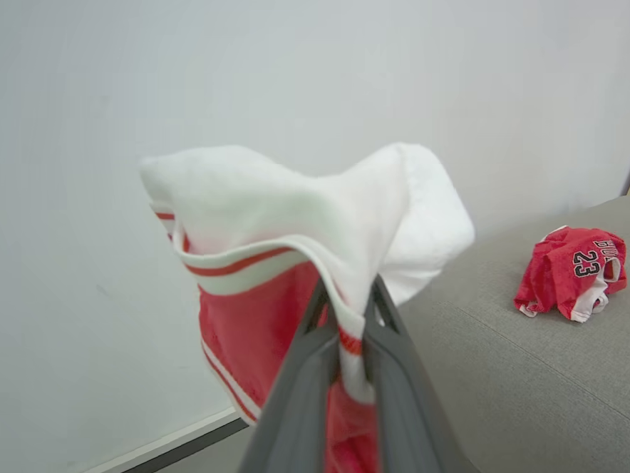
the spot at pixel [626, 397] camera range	35.7 cm
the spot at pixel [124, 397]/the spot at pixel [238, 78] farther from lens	The spot at pixel [124, 397]
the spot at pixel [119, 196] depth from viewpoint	44.3 cm
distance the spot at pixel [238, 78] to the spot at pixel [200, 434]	60.3 cm
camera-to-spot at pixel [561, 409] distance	38.9 cm
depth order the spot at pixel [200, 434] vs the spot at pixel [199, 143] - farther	The spot at pixel [200, 434]
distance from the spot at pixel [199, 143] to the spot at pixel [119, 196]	11.8 cm
